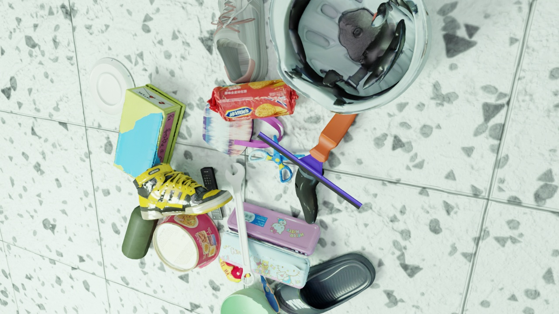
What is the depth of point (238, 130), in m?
0.83
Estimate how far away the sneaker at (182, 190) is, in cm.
90.4
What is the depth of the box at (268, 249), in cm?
89.3
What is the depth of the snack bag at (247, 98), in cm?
79.7
